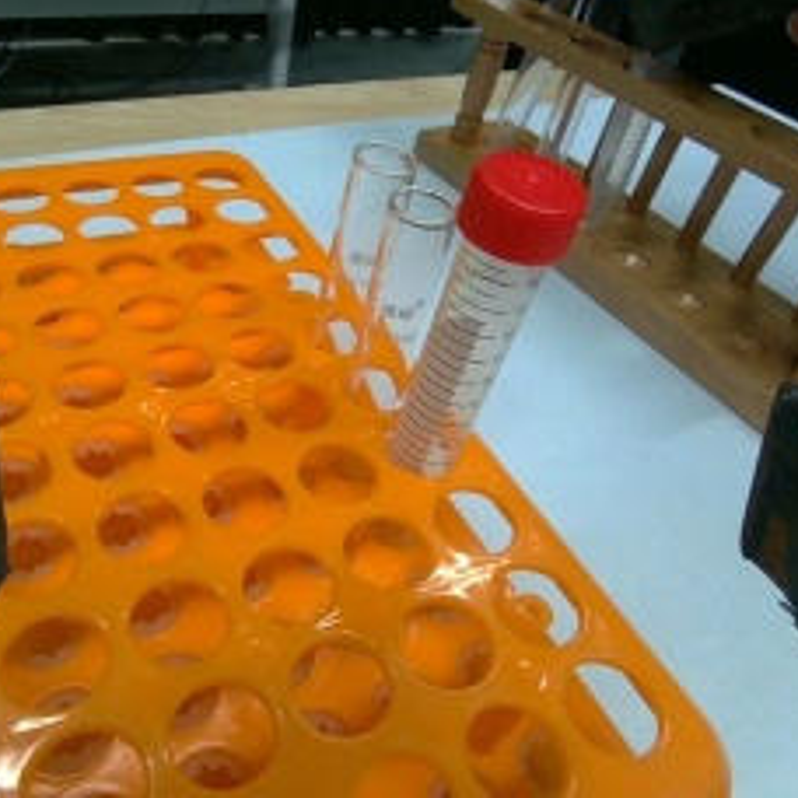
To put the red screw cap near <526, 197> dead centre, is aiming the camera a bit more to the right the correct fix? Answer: yes
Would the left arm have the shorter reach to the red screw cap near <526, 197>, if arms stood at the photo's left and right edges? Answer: no
